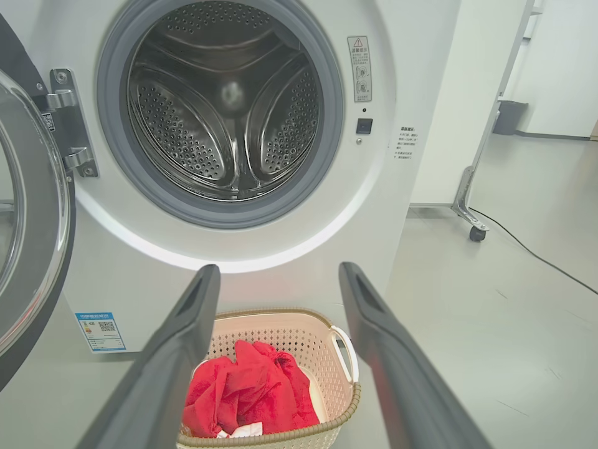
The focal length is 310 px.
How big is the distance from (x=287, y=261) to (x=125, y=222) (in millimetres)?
273

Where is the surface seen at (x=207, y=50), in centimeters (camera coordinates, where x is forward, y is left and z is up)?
(45.2, 13.7, 26.0)

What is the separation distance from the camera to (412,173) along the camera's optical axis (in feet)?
1.586

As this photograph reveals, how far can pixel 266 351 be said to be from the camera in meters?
0.522

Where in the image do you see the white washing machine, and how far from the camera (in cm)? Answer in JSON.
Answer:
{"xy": [261, 261], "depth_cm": 52.7}

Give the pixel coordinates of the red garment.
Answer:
[249, 393]

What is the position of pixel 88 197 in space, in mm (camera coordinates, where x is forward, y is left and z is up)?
(423, 312, 41)

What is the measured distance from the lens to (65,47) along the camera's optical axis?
0.336 metres

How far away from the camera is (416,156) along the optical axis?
470 mm

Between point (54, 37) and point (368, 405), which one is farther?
point (368, 405)

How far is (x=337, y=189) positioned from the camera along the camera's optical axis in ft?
1.612

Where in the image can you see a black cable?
(572, 277)

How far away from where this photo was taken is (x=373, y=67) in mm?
413

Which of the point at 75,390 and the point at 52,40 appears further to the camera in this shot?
the point at 75,390

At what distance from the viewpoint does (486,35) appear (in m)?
1.000

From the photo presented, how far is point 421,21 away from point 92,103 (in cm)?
42.5

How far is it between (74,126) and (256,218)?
0.285 m

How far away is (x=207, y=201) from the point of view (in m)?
0.472

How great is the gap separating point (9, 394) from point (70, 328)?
0.472 feet

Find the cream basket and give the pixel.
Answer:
(310, 330)

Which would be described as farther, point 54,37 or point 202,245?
point 202,245
